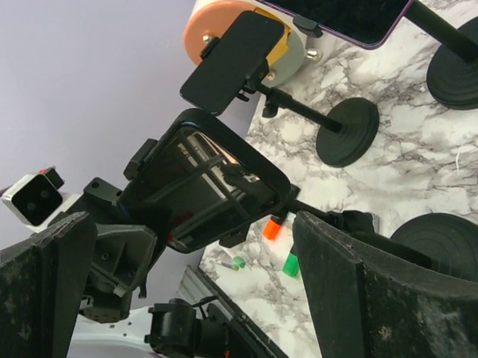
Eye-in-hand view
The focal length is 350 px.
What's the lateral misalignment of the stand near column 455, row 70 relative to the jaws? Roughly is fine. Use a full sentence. The left/right displacement of the stand near column 455, row 70 relative to the tool tip is 11 inches right.
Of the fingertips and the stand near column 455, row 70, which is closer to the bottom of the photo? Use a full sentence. The fingertips are nearer the bottom of the photo than the stand near column 455, row 70.
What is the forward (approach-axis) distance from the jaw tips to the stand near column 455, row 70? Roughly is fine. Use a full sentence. Moving straight along its axis, the tool tip reaches the level of the stand near column 455, row 70 after 10 inches.
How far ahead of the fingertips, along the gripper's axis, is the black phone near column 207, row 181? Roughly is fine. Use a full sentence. Only counting the approach direction, the black phone near column 207, row 181 is forward of the fingertip plane by 2 inches.
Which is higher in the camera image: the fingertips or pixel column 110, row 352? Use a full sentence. In the camera image, the fingertips appear higher than pixel column 110, row 352.
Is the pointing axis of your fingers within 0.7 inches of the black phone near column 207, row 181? no
